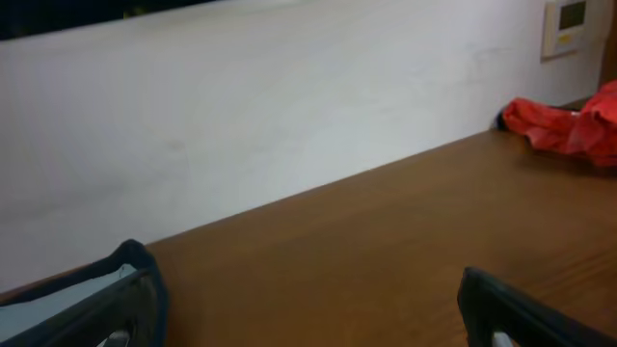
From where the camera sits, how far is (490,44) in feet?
2.265

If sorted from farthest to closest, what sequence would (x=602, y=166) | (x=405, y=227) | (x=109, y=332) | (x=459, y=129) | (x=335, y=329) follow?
(x=459, y=129) → (x=602, y=166) → (x=405, y=227) → (x=335, y=329) → (x=109, y=332)

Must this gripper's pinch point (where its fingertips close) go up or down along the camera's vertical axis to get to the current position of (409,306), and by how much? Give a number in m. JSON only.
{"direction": "down", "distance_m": 0.115}

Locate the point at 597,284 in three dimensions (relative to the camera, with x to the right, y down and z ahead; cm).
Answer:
(30.3, 11.6, 32.7)

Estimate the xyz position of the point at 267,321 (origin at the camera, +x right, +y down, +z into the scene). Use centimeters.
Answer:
(-5.0, 17.5, 37.2)

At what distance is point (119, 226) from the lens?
57.5cm

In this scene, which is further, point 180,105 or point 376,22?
point 376,22

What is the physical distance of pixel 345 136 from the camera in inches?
25.80

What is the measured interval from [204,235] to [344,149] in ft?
1.075

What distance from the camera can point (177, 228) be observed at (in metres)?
0.610

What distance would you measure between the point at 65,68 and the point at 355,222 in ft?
1.689

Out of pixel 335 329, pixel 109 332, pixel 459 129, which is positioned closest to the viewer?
pixel 109 332

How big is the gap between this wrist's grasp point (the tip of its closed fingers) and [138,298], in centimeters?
4.7

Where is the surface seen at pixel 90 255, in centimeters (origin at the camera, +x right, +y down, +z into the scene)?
(-40.8, 15.1, 57.6)

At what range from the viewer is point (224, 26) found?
522mm

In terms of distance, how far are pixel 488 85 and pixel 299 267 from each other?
0.616 metres

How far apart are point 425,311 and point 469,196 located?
260 mm

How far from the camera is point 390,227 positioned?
49.0 centimetres

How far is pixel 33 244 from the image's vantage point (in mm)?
540

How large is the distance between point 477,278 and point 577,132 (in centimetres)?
63.0

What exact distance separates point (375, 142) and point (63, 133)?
0.571 metres

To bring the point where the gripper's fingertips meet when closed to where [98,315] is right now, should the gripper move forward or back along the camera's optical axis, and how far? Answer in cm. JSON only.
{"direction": "back", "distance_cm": 2.5}

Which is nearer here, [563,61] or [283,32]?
[283,32]

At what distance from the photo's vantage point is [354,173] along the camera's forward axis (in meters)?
0.692

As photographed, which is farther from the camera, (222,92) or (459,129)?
(459,129)

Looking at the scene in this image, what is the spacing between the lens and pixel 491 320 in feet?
0.262

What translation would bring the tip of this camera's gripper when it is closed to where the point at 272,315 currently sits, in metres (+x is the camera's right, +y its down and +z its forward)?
(-0.044, 0.137, 0.283)
